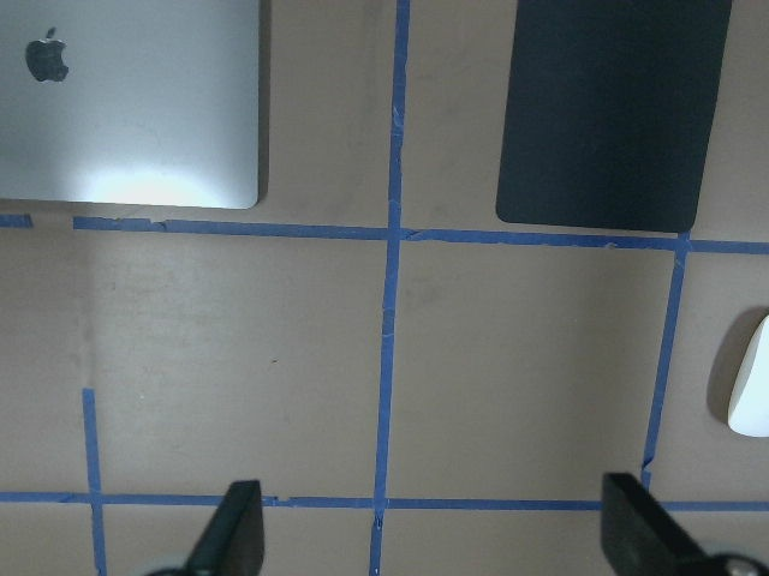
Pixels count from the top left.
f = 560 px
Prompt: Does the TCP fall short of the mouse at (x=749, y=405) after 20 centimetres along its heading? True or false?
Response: true

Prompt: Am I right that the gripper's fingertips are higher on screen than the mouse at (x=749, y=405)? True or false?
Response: false

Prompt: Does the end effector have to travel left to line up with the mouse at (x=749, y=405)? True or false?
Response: false

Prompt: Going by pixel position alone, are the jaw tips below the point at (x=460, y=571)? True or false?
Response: false

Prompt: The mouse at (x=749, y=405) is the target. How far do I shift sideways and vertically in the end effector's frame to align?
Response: 29.7 centimetres to the right, 7.1 centimetres down

